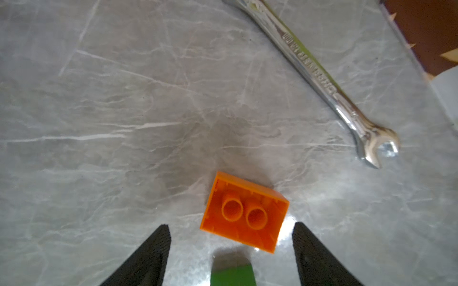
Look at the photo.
When handing tools across in bottom-to-top image order, which of the upturned orange brick at x=244, y=213 or the wrench at x=319, y=81 passes over first?

the upturned orange brick

With the camera turned upside down around its lens axis, which side of the upturned orange brick at x=244, y=213 would the wrench at x=319, y=81 be on, right or left?

left

The arm nudges the wrench at x=319, y=81 directly toward the upturned orange brick at x=244, y=213. In which image direction does the wrench at x=319, y=81 move, left or right?

left

